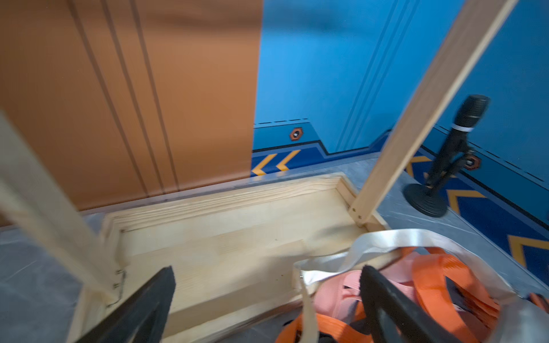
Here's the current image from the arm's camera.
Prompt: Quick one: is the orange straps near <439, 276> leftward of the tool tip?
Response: No

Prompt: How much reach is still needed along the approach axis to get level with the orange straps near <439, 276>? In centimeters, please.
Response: The orange straps near <439, 276>: 13.1 cm.

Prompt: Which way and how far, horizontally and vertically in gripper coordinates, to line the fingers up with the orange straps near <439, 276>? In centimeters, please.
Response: The gripper should go 26.3 cm to the right and 18.4 cm down.

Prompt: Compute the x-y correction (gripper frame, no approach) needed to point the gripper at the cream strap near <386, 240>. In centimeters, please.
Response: To line the gripper up with the cream strap near <386, 240> in its own frame, it should move 23.2 cm to the right and 20.1 cm down.

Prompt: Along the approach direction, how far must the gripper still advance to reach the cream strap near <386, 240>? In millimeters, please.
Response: I'd say 214 mm.

